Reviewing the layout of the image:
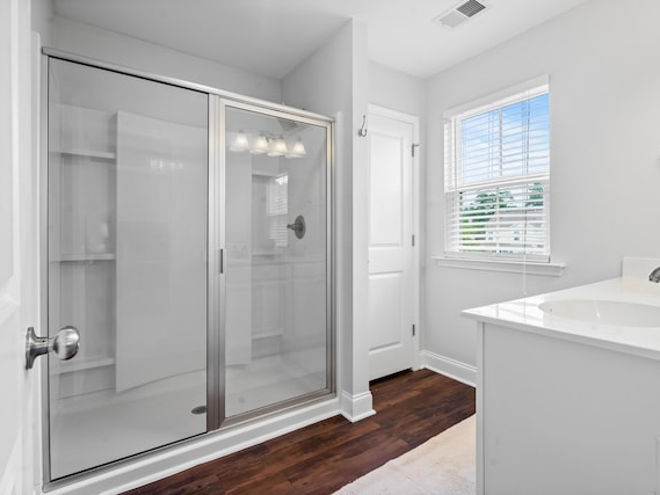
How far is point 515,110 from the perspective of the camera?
98.0 inches

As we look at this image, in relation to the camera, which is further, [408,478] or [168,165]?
[168,165]

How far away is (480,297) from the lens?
2.69 meters

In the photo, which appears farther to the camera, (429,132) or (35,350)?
(429,132)

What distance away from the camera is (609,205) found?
6.54 feet

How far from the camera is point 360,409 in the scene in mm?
2266

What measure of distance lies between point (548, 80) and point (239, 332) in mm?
2581

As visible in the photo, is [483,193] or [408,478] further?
[483,193]

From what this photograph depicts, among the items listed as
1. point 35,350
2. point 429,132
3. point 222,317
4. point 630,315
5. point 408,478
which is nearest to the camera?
point 35,350

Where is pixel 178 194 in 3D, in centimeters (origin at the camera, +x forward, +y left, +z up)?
(201, 86, 30)

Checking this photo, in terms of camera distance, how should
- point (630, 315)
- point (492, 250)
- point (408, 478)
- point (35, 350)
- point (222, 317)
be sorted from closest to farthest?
point (35, 350) → point (630, 315) → point (408, 478) → point (222, 317) → point (492, 250)

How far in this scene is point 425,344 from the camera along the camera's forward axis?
10.4ft

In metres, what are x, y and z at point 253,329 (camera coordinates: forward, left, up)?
(2.28, 0.49, -0.53)

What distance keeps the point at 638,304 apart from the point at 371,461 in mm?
1432

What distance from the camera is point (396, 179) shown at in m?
3.00

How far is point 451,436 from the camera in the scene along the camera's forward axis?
79.9 inches

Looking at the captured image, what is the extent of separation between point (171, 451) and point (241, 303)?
0.83 meters

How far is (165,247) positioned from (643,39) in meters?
2.89

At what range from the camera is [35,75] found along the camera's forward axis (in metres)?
1.51

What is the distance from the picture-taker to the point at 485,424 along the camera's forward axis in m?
1.16

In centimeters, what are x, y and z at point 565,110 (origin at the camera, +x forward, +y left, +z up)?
(218, -151, 87)

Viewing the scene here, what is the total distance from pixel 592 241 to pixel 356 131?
161cm

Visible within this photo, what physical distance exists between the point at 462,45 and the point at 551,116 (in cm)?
87
